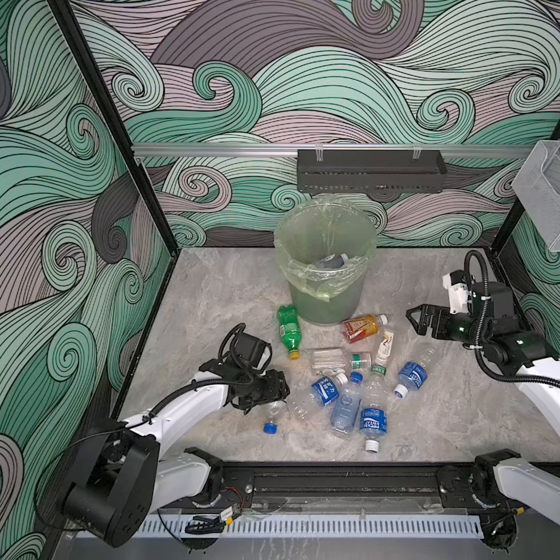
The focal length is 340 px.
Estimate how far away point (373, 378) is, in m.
0.885
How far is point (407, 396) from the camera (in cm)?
86.8
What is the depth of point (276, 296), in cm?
110.4
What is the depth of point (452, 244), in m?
1.274
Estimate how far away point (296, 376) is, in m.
0.925
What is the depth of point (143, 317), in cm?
108.0
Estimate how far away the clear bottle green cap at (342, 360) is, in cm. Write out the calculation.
Physical span ≈ 17.6 cm
Endpoints: (311, 360), (372, 360)
Span in pixels = 372 - 311 = 61 px
Depth = focal length * physical span / span in pixels = 340 * 17.6 / 61 = 98.1 cm
